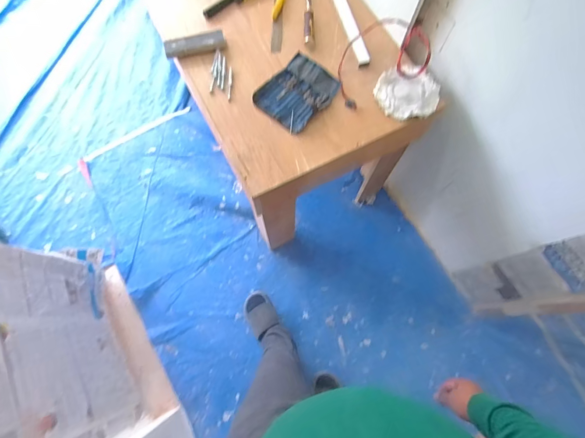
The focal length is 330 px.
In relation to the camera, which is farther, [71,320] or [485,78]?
[71,320]

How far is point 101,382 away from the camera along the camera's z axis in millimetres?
1010

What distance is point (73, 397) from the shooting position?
0.866 m

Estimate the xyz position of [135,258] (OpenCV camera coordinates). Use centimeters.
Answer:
(-66.8, 17.1, 138.7)

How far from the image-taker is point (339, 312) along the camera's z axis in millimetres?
1335

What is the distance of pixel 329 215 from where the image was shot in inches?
57.10

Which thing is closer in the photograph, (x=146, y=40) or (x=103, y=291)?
(x=103, y=291)

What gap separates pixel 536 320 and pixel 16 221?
2200 mm

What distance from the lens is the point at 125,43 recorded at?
1.756m

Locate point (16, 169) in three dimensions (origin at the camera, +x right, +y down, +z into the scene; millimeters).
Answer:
(-1290, -233, 1521)

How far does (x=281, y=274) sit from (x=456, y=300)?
2.379 ft

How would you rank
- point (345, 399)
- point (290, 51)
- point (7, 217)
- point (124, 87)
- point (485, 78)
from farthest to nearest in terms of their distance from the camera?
point (124, 87) > point (7, 217) > point (290, 51) > point (485, 78) > point (345, 399)

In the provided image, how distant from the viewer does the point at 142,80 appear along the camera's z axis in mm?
1673

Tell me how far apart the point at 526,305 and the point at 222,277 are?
3.586 ft

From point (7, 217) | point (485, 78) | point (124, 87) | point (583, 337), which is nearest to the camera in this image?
point (485, 78)

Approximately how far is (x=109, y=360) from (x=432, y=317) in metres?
1.211

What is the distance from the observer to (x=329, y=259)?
139.6 centimetres

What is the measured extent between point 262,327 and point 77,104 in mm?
1442

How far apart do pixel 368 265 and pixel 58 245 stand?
132.6 cm

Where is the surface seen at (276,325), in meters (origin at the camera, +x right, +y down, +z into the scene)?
(-0.058, 0.396, 1.211)

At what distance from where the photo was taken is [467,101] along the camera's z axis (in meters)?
0.928

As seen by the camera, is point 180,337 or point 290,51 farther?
point 180,337

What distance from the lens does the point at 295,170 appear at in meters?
0.839
